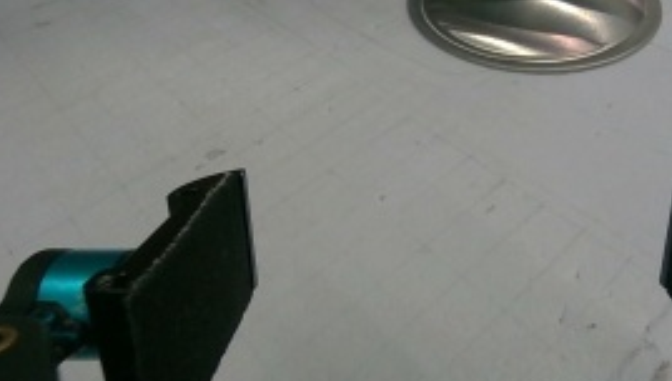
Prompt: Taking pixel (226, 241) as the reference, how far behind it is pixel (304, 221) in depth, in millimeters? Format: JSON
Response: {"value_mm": 132}

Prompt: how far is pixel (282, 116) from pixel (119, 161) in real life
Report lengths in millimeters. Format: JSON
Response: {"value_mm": 77}

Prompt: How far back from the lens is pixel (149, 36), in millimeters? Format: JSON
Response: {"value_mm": 339}

